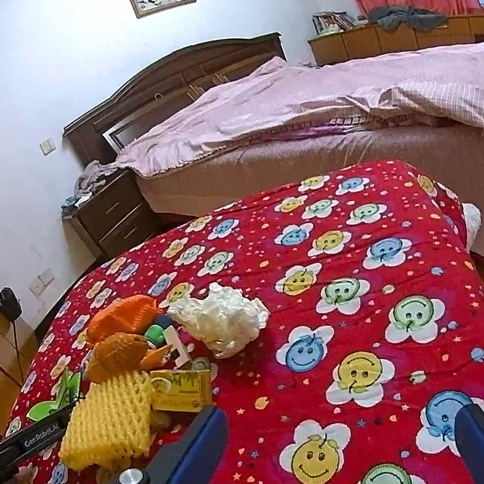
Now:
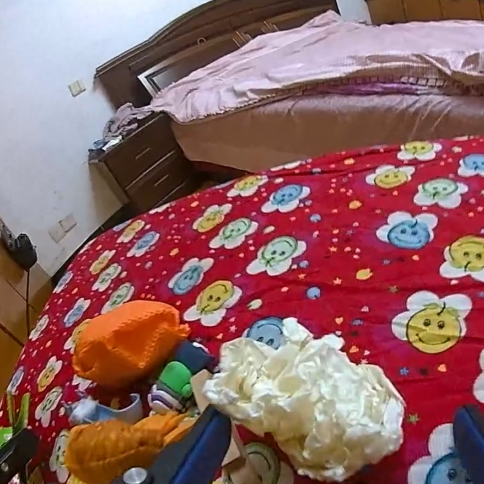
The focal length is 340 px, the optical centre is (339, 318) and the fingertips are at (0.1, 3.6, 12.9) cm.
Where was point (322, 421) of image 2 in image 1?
[222, 318]
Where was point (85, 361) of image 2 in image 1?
[95, 335]
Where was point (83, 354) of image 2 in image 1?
[94, 330]
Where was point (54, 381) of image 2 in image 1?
[66, 368]
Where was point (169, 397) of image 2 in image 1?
[151, 343]
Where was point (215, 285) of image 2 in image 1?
[178, 286]
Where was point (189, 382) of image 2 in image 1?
[162, 333]
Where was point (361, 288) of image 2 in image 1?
[262, 271]
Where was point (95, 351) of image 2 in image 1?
[102, 325]
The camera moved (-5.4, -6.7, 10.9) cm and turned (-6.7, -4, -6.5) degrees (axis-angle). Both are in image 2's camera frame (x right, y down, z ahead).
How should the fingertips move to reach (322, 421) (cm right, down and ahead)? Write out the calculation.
Match in image 1: (222, 318)
Lens distortion: small
Corrected for the turn = (222, 318) rotated by (6.7, 4, 6.5) degrees = (250, 267)
Disparity in y = 267 - 421 = -154 px
Pixels from centre = 267 - 318 = -51 px
Depth = (focal length * move down - pixels from centre * move ahead) / disparity = (340 * (-6.7) - (-51) * 10.9) / (-154) = (-2278 - (-555.9)) / (-154) = -1722.1 / (-154) = 11.2 cm
Right of the camera = (x - centre x) * depth / focal length = (322 - 339) * 11.2 / 340 = -0.6 cm
Down from the camera = (y - centre y) * depth / focal length = (421 - 318) * 11.2 / 340 = 3.4 cm
Offset = (right, down, depth) - fingertips = (-0.6, 3.4, 11.2) - (0.1, 3.6, 12.9) = (-0.7, -0.2, -1.7) cm
Between the fingers? yes
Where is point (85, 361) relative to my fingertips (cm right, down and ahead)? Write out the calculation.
Match in image 1: (95, 335)
Lens distortion: too large to triangulate
Depth by eye ≈ 16.3 cm
Right of the camera ≈ -15.5 cm
Down from the camera ≈ 2.6 cm
Offset = (right, down, depth) - fingertips = (-15.5, 2.6, 16.3) - (0.1, 3.6, 12.9) = (-15.6, -1.0, 3.4) cm
Between the fingers? no
